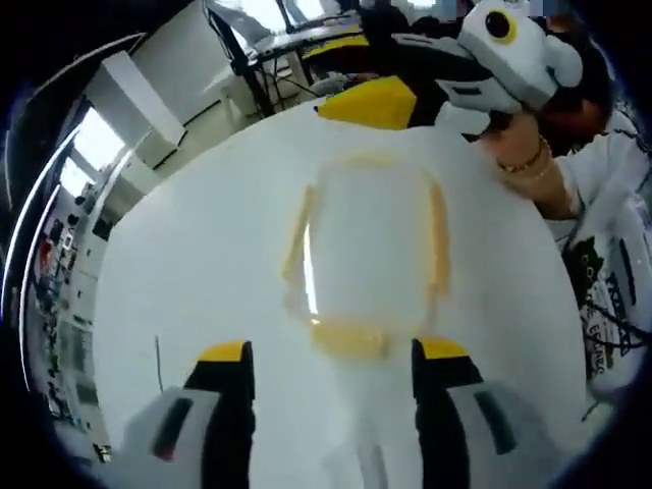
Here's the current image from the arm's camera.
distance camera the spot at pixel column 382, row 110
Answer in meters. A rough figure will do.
Maybe 0.08 m.
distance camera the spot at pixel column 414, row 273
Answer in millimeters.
Maybe 183 mm.
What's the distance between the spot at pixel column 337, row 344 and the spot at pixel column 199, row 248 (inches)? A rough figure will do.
It's about 10 in.
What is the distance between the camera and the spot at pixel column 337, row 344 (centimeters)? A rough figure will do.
I'd estimate 17 cm.
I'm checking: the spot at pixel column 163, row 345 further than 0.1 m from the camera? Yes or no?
Yes
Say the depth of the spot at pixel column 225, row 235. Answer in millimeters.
It's roughly 272 mm from the lens.
